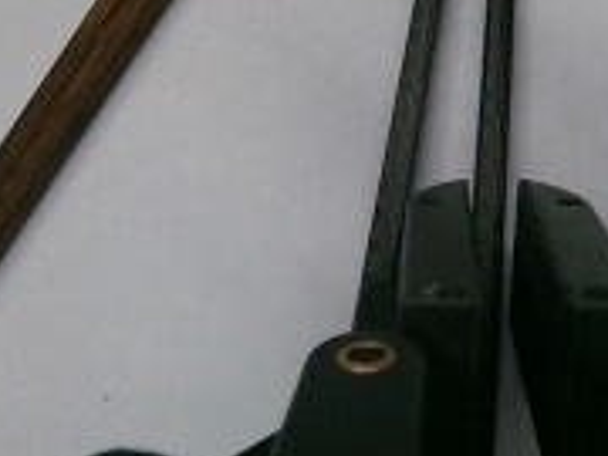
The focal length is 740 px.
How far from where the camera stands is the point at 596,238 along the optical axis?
7.8 cm

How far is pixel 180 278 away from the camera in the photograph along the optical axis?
11.8 centimetres

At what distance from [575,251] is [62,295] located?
0.080 m

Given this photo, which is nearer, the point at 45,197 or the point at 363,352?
the point at 363,352

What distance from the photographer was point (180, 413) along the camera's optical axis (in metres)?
0.111

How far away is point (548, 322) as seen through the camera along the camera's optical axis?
75 millimetres

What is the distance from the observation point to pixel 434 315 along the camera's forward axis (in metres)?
0.072

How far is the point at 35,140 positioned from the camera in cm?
13.1

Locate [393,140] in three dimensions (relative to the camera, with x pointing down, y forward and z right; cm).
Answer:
(-1.4, 11.7, 1.5)

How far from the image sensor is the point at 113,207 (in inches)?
4.90

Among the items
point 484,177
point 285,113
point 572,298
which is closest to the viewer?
point 572,298

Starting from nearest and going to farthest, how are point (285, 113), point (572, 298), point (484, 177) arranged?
point (572, 298) → point (484, 177) → point (285, 113)

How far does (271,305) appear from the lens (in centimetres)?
11.4

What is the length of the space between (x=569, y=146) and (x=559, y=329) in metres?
0.049

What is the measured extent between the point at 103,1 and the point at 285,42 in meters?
0.034

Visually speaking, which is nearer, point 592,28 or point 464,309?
point 464,309

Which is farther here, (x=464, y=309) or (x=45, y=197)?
(x=45, y=197)

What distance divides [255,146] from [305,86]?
1.4cm

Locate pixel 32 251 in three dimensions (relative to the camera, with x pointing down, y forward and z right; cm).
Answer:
(0.4, 12.5, -4.2)

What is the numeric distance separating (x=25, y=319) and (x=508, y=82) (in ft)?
0.278

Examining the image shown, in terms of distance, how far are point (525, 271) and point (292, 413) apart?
0.036 meters

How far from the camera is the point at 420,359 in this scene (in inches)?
2.66

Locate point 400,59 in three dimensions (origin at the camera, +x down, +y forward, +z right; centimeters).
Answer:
(-2.9, 12.3, 1.6)
